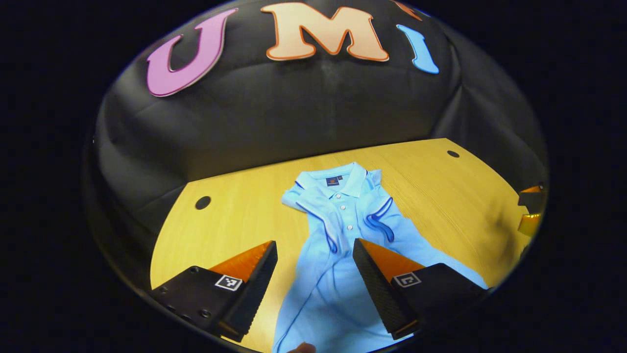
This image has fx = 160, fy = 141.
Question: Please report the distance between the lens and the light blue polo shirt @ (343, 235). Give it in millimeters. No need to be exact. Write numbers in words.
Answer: two hundred twenty-eight millimetres

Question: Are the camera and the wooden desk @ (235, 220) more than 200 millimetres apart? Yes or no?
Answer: yes

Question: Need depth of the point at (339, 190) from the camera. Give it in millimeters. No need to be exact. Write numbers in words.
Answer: three hundred thirty millimetres

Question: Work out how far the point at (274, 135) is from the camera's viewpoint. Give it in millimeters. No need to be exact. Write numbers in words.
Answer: three hundred ninety millimetres

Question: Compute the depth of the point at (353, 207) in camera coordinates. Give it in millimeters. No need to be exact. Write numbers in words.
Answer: two hundred ninety-three millimetres

